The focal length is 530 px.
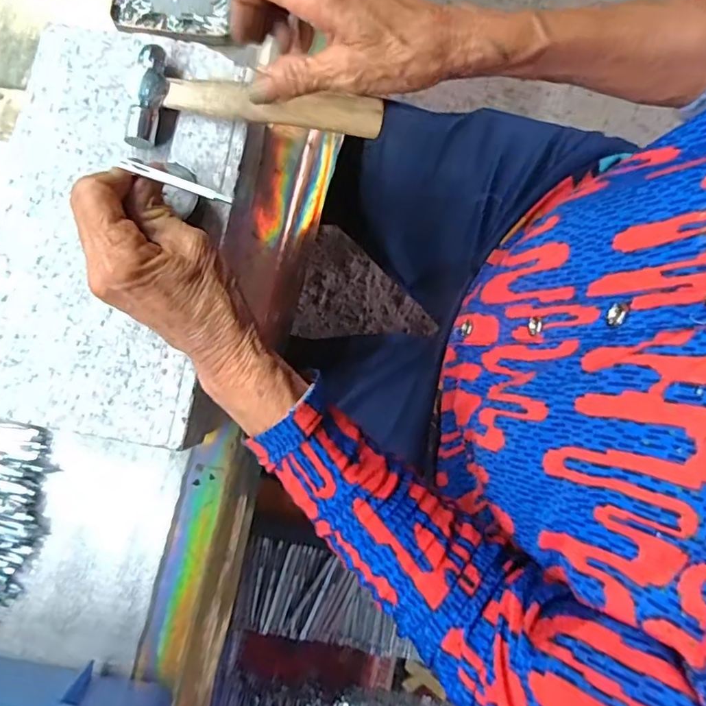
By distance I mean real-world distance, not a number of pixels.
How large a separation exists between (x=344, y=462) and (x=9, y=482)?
24.0cm

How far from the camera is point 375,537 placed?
0.278m

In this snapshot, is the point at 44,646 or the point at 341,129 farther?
the point at 44,646

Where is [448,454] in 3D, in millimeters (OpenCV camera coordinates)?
(68, 71, 404)

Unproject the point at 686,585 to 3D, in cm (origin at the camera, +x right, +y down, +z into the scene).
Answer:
(10.3, 7.1, 18.5)

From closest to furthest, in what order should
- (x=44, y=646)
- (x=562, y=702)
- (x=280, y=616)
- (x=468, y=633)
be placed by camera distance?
(x=562, y=702) < (x=468, y=633) < (x=44, y=646) < (x=280, y=616)

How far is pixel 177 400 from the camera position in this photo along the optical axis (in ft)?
0.993

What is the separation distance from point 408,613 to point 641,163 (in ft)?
0.850

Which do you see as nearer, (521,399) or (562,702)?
(562,702)

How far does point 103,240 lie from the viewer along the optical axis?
0.745ft

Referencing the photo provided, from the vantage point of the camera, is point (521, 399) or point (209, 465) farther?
point (209, 465)

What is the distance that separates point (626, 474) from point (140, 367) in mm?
243

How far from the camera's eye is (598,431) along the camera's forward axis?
0.758ft

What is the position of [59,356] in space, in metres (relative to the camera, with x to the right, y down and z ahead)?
(-0.169, 0.002, 0.296)

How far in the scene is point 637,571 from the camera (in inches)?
8.51

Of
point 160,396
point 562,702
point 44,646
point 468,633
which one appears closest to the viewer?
point 562,702

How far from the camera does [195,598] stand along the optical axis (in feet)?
1.271

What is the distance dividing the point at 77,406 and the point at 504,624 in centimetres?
24.3

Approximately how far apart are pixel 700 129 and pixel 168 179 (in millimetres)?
255

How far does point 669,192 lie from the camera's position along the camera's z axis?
0.791 feet

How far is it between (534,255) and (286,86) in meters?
0.173

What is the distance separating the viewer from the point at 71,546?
366mm

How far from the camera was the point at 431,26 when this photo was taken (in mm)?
247
